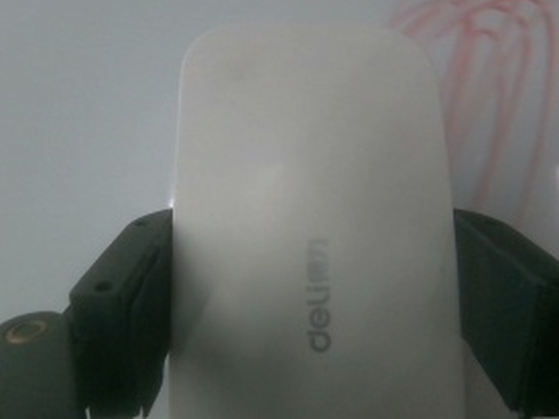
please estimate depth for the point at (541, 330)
2.7 inches
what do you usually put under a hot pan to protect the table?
A trivet
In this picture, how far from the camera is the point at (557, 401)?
2.8 inches
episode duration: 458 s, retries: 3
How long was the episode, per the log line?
The episode lasted 458 s.
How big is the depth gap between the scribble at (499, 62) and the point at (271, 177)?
1.6 inches
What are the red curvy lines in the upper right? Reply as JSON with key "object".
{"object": "scribble"}
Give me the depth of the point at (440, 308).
3.6 inches
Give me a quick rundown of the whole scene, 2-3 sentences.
A pale block with rounded corners and a deli logo sits between two dark gripper fingers. Behind it is a plain, light-coloured surface with some markings in the upper right. The image is a bit dim and soft.
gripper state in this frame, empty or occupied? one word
Occupied
